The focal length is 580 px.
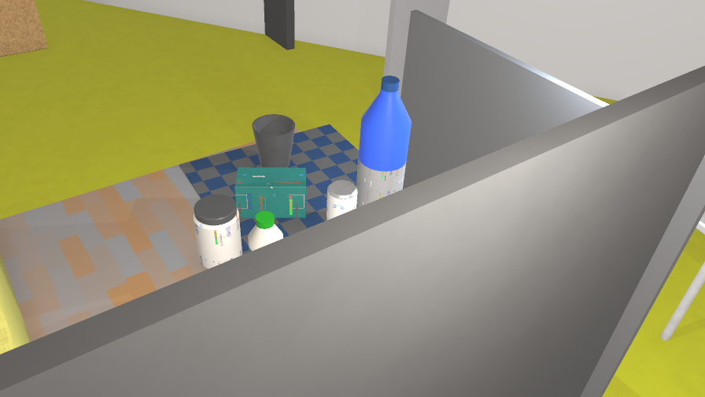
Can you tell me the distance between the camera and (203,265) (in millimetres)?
1020

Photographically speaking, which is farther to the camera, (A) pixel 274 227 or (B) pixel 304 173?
(B) pixel 304 173

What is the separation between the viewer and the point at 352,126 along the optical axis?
292.7cm

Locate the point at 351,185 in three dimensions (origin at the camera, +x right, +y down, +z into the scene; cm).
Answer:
(-0.2, -2.3, 101.9)

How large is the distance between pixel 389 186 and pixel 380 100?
162 millimetres

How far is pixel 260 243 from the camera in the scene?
0.932 metres

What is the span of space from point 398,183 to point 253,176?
28.4 centimetres

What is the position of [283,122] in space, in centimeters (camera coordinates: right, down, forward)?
(-15.1, -16.7, 126.9)

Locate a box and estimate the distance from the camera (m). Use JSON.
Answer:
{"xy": [271, 191], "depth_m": 1.103}

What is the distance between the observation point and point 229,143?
2.739 meters

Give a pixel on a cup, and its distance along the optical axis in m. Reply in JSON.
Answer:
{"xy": [274, 146], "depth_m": 1.214}

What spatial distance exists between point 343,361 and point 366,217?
12.0 cm

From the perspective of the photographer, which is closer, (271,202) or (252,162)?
(271,202)

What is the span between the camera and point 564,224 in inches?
20.18

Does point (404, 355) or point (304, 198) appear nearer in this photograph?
point (404, 355)

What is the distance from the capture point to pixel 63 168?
2.509m

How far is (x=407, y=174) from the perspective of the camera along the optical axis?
5.555 ft

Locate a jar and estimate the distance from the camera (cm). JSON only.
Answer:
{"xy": [217, 229], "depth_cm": 95.8}

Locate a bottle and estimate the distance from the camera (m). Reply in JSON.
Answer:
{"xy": [382, 145], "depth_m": 0.989}

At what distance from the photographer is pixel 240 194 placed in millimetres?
1101

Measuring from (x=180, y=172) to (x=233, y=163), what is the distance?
0.114 m
